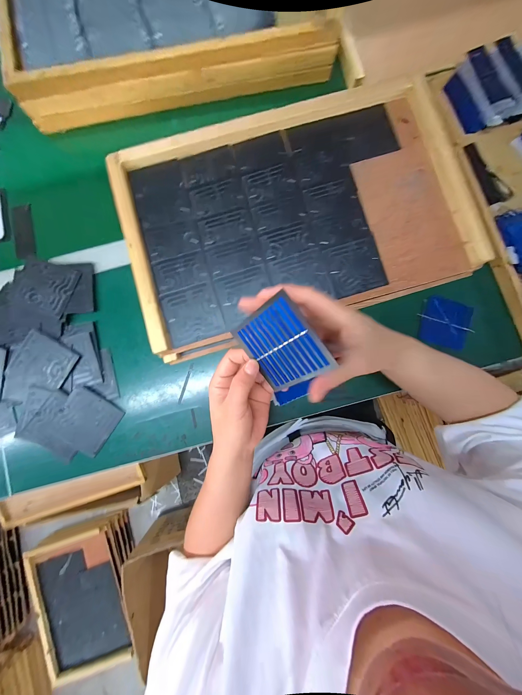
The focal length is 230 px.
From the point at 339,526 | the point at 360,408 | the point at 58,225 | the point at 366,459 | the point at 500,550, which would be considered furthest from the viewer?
the point at 360,408

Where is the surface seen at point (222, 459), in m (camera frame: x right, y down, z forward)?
(-0.044, 0.128, 0.262)

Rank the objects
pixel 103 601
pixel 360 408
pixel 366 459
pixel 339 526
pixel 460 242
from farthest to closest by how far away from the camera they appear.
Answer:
pixel 103 601 → pixel 360 408 → pixel 460 242 → pixel 366 459 → pixel 339 526

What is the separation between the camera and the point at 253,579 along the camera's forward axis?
21.2 cm

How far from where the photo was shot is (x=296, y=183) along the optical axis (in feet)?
1.11

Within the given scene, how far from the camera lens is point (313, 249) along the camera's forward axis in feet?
1.08

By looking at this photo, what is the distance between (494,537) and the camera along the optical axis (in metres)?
0.18

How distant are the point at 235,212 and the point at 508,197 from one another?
16.35 inches

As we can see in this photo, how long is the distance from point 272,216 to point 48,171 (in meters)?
0.39

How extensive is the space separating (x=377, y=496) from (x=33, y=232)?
0.62 meters

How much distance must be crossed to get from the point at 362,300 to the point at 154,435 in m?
0.37

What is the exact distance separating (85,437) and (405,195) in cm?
58.5

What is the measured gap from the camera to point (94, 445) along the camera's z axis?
34.1 cm

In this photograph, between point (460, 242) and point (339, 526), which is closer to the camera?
point (339, 526)

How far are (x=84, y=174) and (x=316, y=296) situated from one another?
18.06 inches

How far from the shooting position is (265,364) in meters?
0.23

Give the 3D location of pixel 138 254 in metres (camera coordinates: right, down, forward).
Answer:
(-0.172, -0.131, 0.322)

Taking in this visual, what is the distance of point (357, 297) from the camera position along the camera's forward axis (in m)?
0.33

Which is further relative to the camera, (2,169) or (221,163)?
(2,169)

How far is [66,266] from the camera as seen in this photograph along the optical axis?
13.89 inches

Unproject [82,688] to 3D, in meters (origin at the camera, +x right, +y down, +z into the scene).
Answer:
(-0.723, 1.380, 0.926)

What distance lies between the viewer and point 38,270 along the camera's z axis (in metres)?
0.34
